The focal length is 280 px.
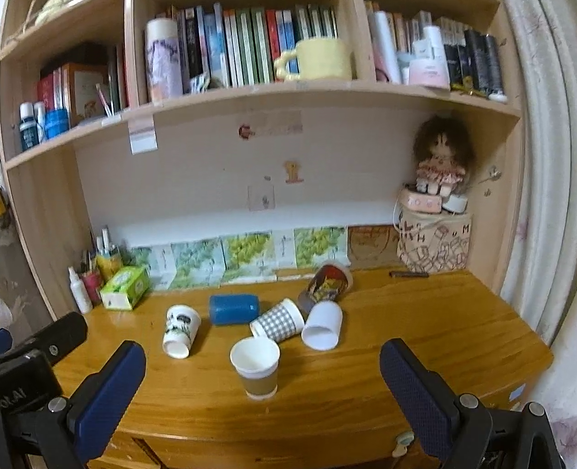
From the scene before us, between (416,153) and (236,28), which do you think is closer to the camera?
(236,28)

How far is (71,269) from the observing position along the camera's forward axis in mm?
573

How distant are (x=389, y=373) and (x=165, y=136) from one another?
0.754 m

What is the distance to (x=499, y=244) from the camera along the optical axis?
0.563m

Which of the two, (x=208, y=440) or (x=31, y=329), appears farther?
(x=31, y=329)

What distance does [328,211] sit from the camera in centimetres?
77.8

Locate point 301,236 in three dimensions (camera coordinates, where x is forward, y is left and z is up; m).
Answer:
(0.798, -0.038, -0.005)

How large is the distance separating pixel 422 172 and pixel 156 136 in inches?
28.46

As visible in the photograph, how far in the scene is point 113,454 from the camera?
350 millimetres

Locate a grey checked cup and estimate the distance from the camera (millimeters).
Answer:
[278,320], 486 millimeters

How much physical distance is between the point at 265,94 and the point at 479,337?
0.600 meters

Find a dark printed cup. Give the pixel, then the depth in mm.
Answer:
(326, 283), 583 mm

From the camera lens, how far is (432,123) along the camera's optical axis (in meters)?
0.674

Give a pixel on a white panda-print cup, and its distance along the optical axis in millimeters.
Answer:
(181, 331), 466 millimeters

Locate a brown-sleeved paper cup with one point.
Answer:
[256, 367]

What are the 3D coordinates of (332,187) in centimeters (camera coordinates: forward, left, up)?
(75.6, -12.2, 13.0)

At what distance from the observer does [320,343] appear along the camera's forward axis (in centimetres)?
47.8

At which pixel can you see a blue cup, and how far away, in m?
[234,308], 0.541 m

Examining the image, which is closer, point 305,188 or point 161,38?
point 161,38

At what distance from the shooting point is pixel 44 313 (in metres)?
0.525

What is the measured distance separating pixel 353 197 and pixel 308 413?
22.57 inches

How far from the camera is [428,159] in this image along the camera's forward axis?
2.252 feet

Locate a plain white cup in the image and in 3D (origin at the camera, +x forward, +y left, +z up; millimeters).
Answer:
(322, 325), at (467, -60, -155)
